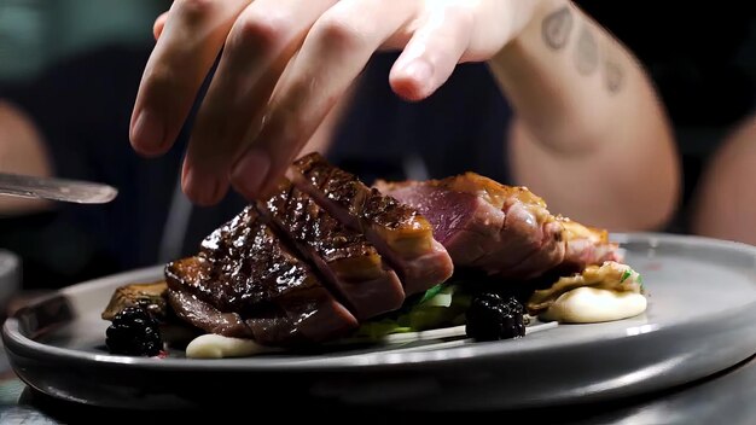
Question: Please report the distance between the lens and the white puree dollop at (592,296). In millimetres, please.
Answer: 505 mm

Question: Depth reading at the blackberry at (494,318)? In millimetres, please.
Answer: 471 mm

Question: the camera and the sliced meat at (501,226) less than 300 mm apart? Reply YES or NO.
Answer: NO

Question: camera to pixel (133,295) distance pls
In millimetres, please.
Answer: 545 mm

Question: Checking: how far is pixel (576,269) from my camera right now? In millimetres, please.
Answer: 540 mm

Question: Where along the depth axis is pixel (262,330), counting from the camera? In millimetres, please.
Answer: 482 mm

